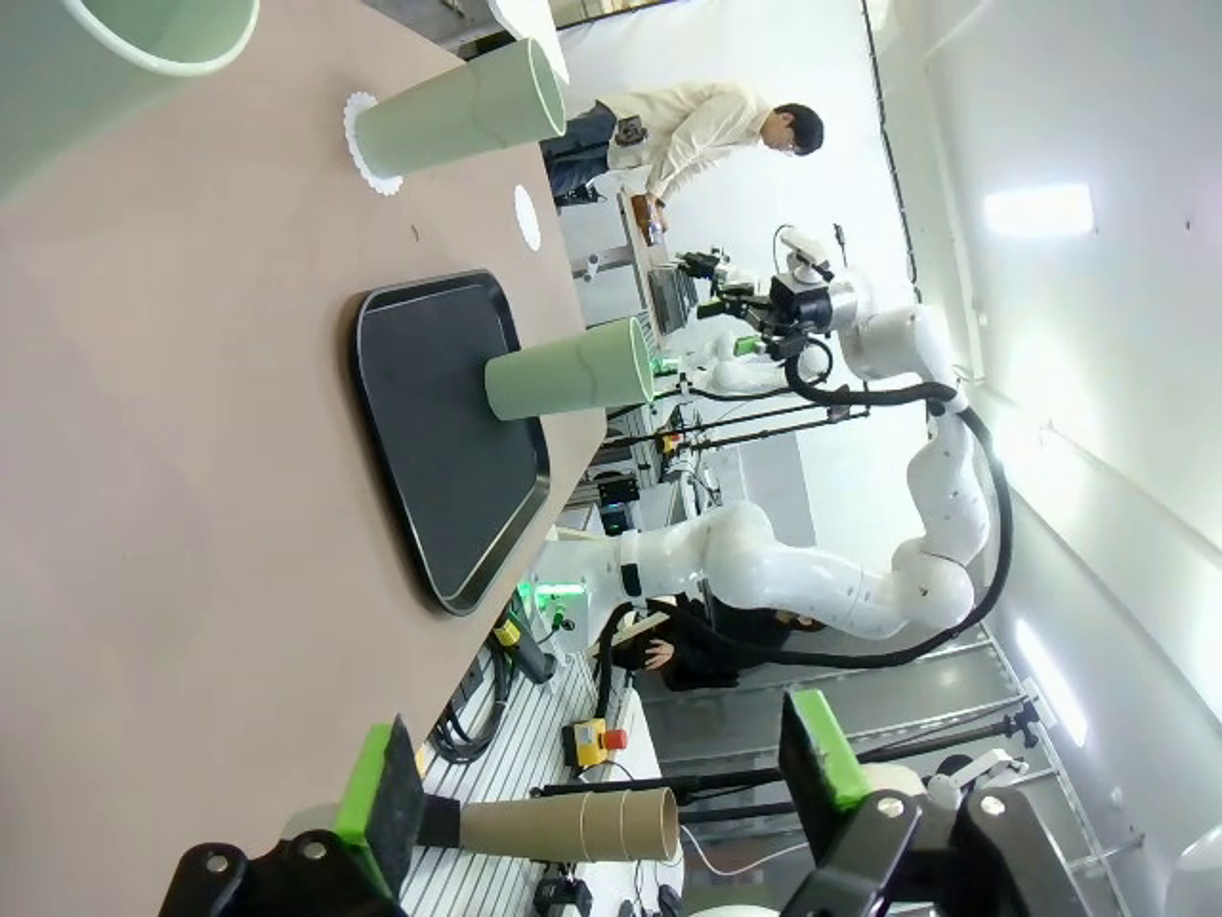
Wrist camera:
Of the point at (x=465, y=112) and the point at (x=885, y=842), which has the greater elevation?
The point at (x=885, y=842).
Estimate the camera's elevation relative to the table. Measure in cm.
26.4 centimetres.
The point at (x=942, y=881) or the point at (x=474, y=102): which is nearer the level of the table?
The point at (x=474, y=102).
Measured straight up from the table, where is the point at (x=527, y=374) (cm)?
5.3 centimetres.
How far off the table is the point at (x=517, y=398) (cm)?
3.5 centimetres.
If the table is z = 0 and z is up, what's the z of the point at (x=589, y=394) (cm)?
10.8 centimetres.
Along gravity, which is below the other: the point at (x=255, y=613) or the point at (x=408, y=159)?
The point at (x=255, y=613).
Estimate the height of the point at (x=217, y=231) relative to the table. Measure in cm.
0.0 centimetres.
